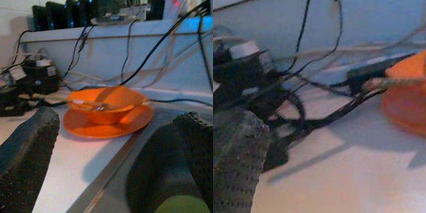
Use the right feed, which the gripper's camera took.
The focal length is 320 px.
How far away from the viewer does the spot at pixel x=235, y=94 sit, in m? 0.542 m
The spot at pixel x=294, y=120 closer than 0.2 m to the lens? no
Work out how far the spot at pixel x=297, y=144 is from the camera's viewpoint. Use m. 0.433 m
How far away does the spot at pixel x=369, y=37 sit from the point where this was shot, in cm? 56.6 cm
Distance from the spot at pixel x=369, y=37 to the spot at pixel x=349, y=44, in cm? 3.8 cm
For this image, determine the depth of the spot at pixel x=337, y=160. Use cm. 36.5 cm
